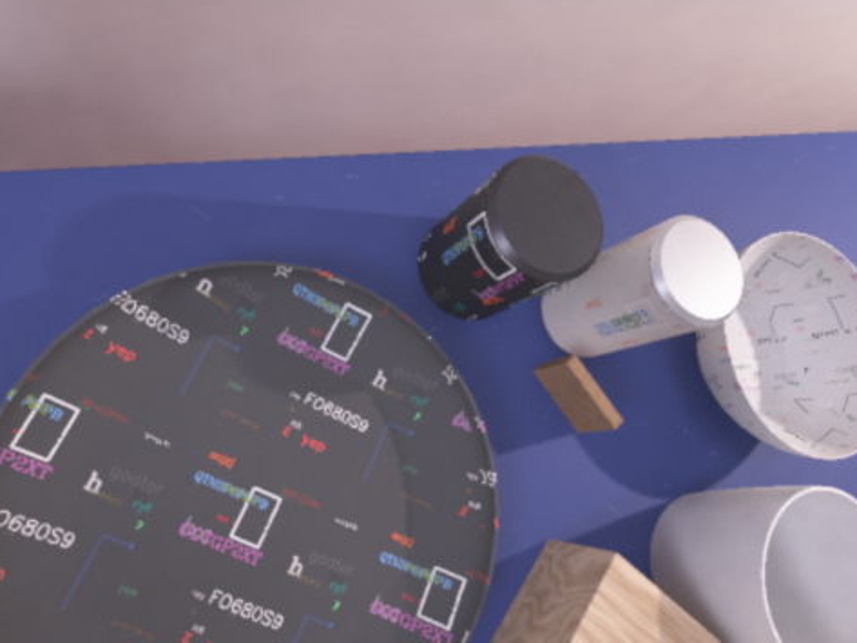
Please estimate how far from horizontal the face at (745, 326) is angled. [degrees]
0
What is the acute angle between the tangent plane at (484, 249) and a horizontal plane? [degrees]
90
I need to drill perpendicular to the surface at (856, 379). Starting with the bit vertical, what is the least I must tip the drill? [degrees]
67
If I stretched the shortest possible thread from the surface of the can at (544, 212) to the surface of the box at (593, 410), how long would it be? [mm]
48
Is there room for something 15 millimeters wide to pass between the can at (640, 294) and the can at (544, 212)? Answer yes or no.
Yes.
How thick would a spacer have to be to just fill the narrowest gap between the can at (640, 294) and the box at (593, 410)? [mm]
18
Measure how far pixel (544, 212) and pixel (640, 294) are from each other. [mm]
75
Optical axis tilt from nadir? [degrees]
25
